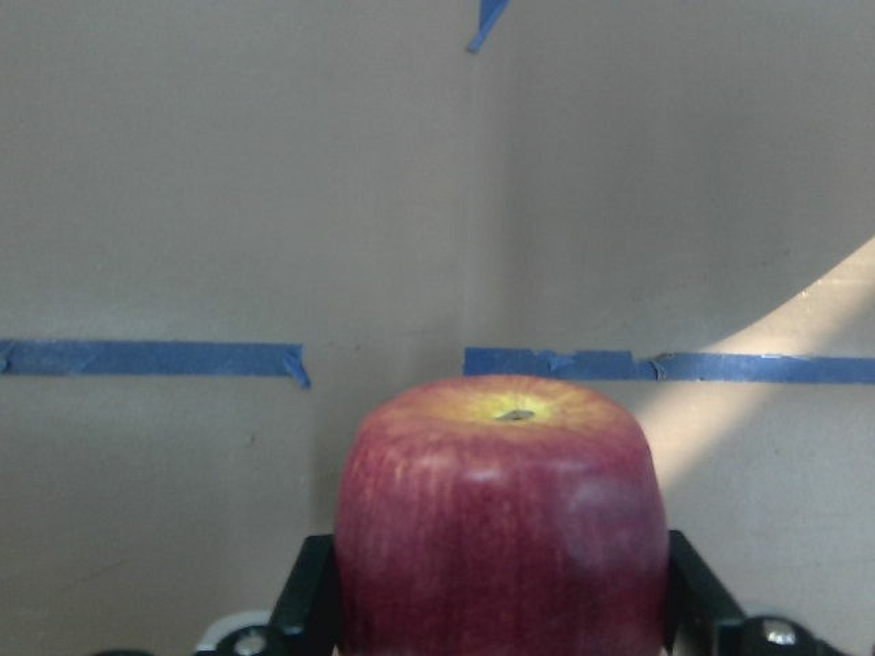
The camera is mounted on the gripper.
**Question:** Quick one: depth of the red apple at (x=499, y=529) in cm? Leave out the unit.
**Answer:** 12.3

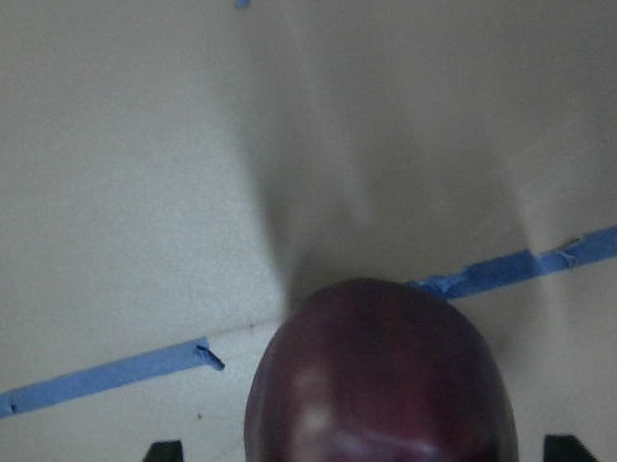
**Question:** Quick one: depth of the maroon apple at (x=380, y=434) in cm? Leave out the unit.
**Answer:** 12.8

